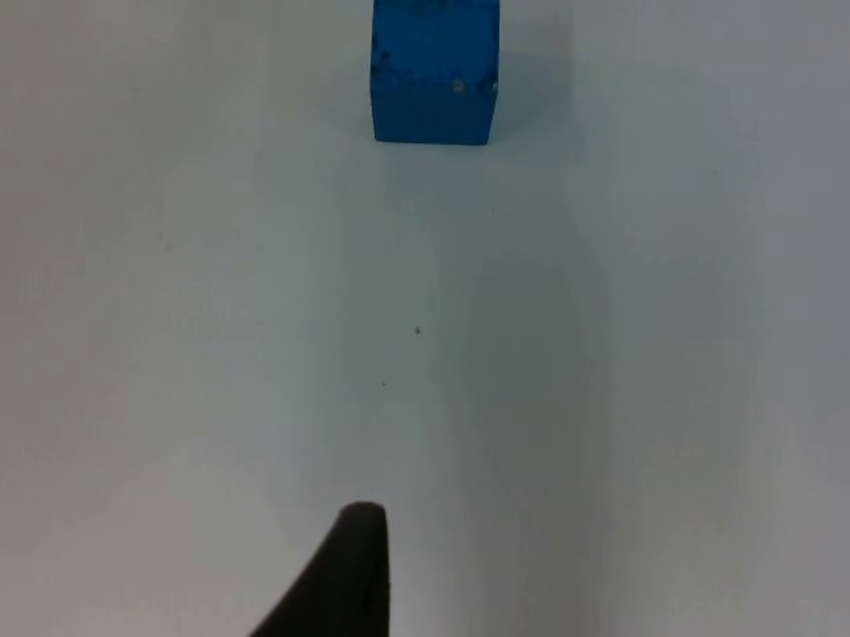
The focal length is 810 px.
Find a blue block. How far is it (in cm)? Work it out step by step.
Location: (434, 47)
Edges: (371, 72), (497, 72)
Size in the image = 497 − 371 = 126 px
Real size ≈ 4.9 cm
Distance from the camera = focal length × real size / size in the image = 810 × 4.9 / 126 = 31.5 cm
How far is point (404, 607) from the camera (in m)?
0.33
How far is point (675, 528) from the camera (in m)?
0.33
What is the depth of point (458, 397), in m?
0.34
